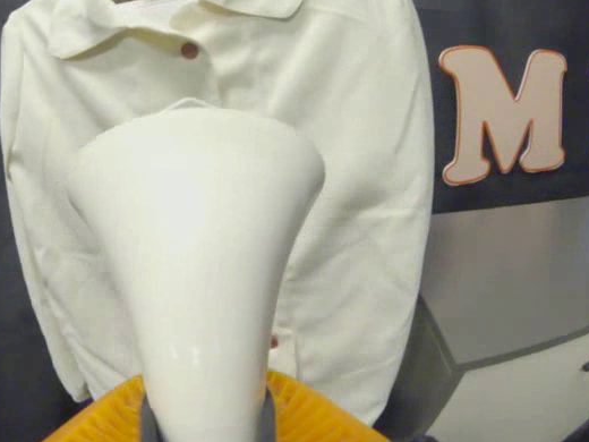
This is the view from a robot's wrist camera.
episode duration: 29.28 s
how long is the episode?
29.28 s
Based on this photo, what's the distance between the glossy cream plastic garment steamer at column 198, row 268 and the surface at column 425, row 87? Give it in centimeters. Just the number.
25.8
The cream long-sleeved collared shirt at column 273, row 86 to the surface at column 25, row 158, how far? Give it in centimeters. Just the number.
23.0
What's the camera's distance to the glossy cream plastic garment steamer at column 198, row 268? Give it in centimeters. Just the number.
10.4
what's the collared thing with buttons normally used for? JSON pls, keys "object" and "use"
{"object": "shirt", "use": "worn on the upper body"}
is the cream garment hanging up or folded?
hanging up
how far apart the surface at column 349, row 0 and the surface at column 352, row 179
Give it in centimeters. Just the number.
17.0
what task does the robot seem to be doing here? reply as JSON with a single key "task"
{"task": "steaming a garment"}
